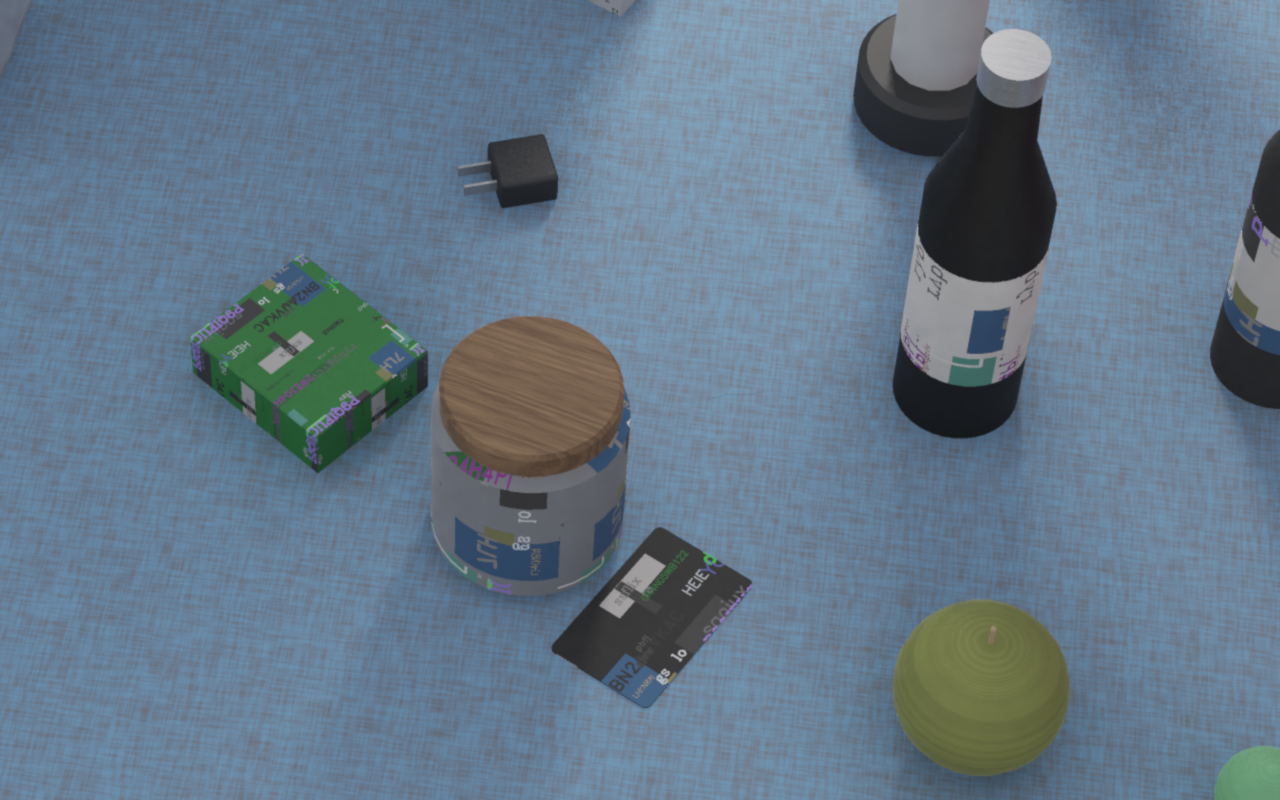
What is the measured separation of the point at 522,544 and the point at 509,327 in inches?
3.79

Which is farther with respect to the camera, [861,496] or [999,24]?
[999,24]

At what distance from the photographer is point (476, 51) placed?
1.849 meters

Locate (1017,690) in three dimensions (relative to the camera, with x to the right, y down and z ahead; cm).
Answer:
(16.1, 12.4, 154.5)

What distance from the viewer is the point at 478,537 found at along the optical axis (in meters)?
1.610

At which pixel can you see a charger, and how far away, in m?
[516, 172], 1.776 m

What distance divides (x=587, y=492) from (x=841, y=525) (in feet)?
0.481

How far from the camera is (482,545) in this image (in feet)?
5.292

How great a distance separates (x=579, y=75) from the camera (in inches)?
72.52

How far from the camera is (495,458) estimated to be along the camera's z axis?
1.565 m

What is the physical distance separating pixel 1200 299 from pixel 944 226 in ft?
0.711

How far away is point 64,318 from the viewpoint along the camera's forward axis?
5.676 feet

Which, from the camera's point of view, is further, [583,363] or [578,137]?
[578,137]

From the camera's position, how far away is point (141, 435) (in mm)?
1689

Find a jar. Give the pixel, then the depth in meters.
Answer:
(529,456), 1.562 meters

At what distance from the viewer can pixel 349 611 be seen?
1.634 metres

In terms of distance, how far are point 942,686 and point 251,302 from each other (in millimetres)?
387

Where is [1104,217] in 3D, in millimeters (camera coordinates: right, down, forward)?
(231, -91, 1799)

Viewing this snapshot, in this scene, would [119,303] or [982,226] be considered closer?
[982,226]
